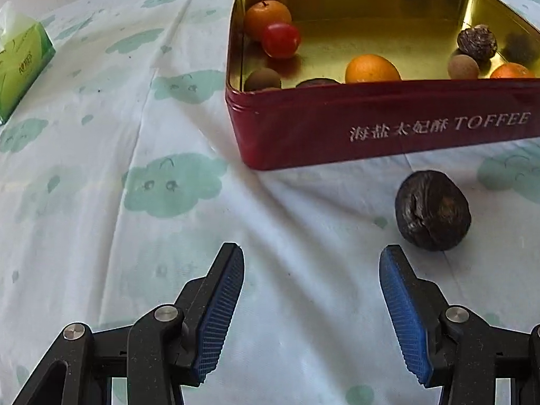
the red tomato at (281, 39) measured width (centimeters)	3
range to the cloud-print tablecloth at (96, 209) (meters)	0.16
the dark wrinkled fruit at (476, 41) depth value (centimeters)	24
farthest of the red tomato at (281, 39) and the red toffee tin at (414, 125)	red tomato
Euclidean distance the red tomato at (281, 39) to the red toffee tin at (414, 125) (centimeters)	12
